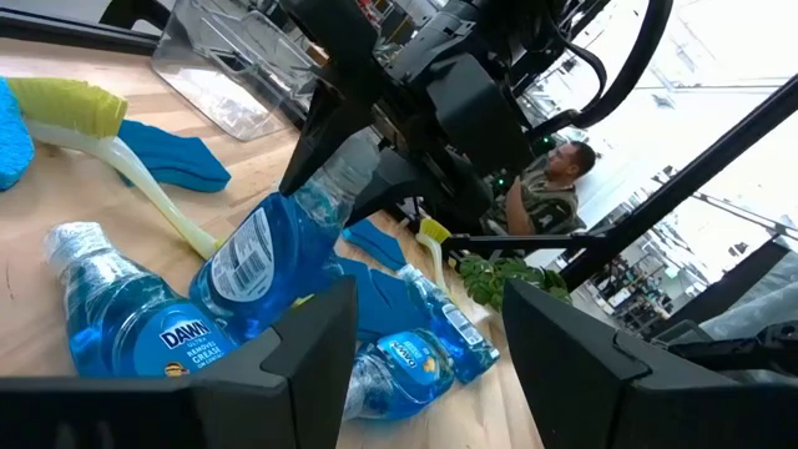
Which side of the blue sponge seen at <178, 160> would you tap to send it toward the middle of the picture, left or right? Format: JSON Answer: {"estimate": "left"}
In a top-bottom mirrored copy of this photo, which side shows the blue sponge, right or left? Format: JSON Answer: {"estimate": "left"}
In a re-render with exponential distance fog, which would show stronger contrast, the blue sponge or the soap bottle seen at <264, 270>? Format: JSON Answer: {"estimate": "the soap bottle"}
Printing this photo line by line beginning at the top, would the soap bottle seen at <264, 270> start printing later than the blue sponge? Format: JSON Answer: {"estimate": "yes"}
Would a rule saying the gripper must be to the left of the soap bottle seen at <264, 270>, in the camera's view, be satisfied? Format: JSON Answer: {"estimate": "no"}
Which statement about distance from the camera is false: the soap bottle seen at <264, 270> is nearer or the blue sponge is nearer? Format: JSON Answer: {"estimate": "the blue sponge is nearer"}
